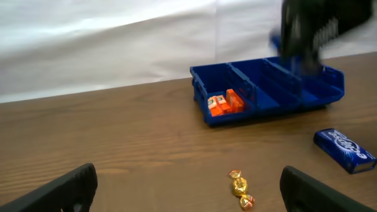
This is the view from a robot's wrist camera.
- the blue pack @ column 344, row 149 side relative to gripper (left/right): right
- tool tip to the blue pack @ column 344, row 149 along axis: 6.7 in
